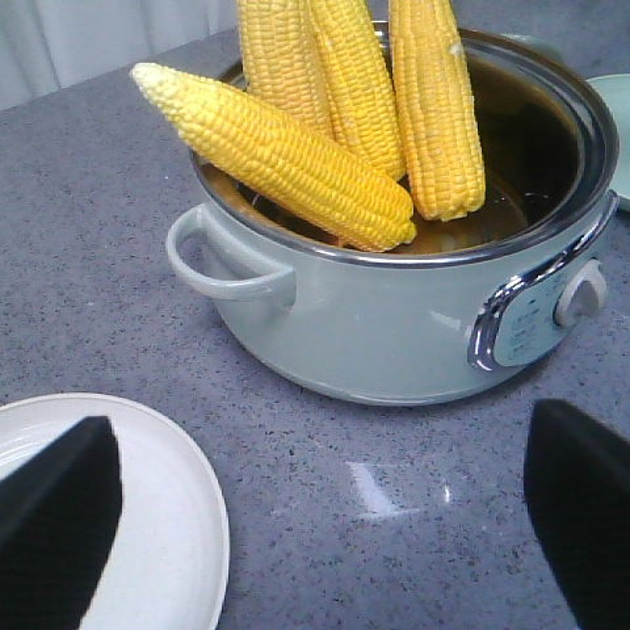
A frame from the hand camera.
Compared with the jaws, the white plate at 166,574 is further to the left in the image.
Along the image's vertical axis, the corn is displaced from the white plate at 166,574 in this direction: up.
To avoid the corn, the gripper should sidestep right.
